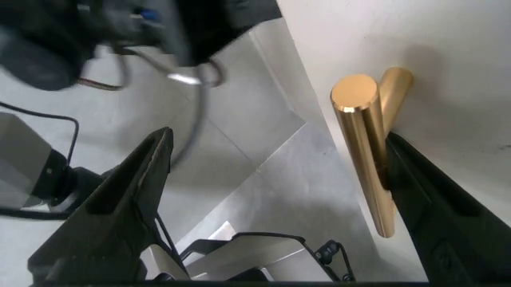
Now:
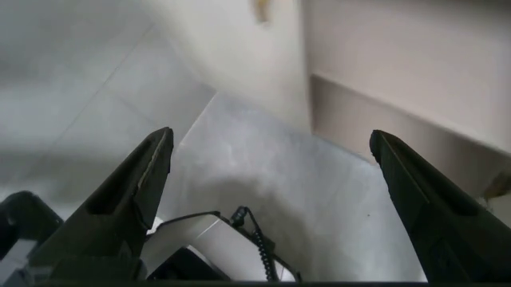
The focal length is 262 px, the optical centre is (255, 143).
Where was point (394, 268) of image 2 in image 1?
out of view
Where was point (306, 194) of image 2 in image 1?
[399, 269]
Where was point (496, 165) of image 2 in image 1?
out of view
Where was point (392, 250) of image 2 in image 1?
out of view
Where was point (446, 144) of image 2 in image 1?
out of view
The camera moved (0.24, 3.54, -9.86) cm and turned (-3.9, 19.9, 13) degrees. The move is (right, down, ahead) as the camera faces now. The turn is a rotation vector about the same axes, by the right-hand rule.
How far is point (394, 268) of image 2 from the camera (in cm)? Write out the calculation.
In image 1: out of view, so can't triangulate
Depth by eye ≈ 68.6 cm
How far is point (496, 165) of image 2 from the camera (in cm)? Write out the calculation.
In image 1: out of view, so can't triangulate
Depth by eye ≈ 59.7 cm
